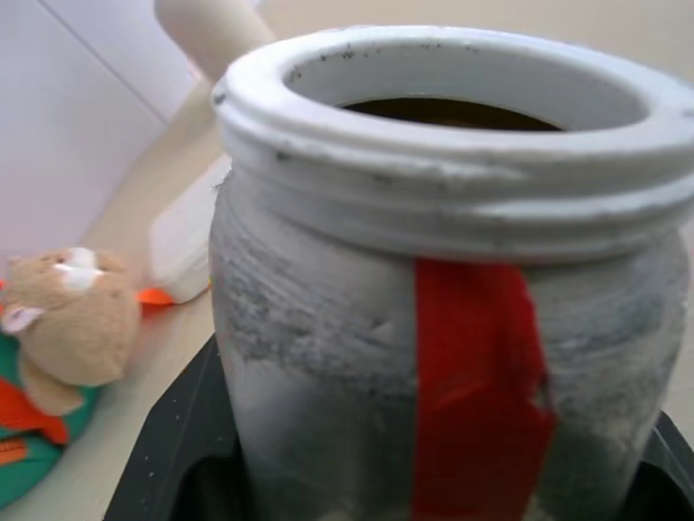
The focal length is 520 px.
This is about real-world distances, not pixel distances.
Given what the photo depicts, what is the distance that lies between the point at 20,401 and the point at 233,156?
1.036ft

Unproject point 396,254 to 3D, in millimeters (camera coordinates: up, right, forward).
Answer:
(1, 6, 58)

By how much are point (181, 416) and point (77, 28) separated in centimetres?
67.2

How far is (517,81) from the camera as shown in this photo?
0.06 metres

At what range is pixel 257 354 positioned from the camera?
0.06m

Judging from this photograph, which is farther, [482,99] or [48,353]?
[48,353]

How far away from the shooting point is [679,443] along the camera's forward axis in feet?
0.20

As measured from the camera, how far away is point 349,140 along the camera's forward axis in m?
0.06

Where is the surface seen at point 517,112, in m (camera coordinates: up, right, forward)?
(0.019, 0.022, 0.066)

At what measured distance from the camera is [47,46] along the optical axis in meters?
0.58

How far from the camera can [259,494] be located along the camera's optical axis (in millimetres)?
61

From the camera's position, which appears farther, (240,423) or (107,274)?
(107,274)

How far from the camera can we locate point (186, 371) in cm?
7.0

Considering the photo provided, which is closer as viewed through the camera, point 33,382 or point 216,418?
point 216,418

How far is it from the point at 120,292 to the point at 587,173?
0.29 metres

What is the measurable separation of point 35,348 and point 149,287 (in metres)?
0.08

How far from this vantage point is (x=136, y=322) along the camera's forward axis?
12.09 inches

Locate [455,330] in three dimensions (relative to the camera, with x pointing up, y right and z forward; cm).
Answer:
(-0.8, 1.2, 5.7)

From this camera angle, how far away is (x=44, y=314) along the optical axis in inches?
10.84
